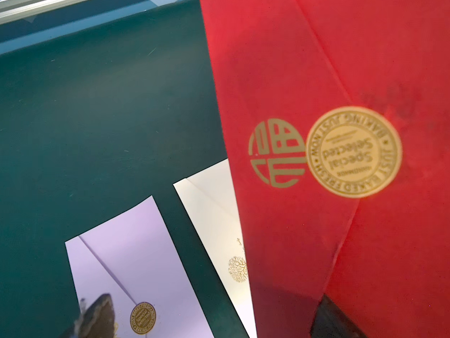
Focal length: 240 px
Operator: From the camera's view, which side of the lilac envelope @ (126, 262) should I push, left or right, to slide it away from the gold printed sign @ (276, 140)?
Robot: right
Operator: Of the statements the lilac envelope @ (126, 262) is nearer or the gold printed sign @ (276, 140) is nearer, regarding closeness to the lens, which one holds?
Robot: the gold printed sign is nearer
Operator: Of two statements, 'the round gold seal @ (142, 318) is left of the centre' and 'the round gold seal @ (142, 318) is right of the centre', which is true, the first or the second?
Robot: the first
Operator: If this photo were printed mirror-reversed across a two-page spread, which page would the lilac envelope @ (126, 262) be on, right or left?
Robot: right
